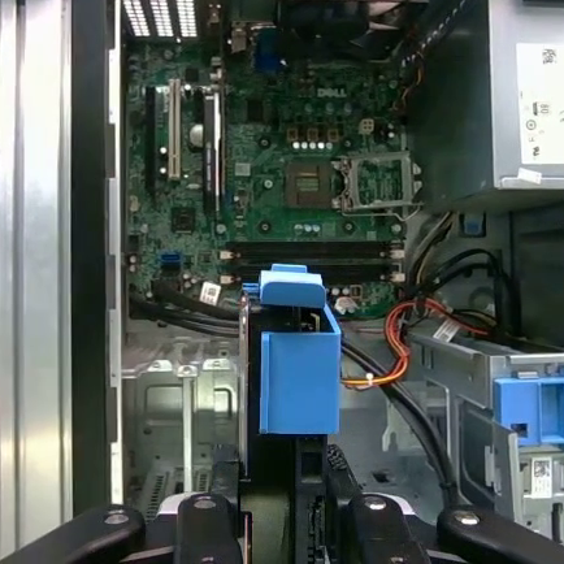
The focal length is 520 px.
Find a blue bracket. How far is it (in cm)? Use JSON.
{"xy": [300, 361], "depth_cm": 12.8}
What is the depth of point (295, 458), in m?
0.13
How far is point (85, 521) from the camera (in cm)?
10.2
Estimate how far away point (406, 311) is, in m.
0.44
